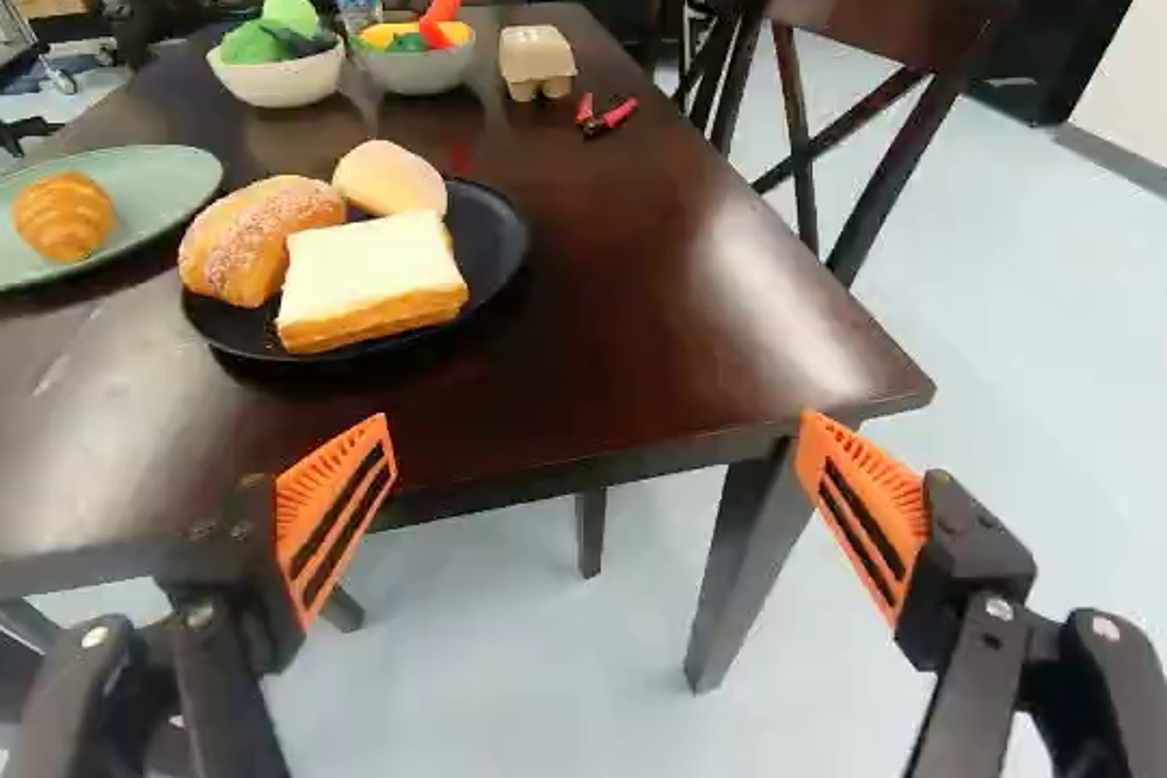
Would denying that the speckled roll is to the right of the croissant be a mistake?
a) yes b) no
a)
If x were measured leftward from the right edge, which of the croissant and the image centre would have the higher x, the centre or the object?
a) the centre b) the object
b)
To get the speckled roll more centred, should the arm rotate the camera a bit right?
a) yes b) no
b)
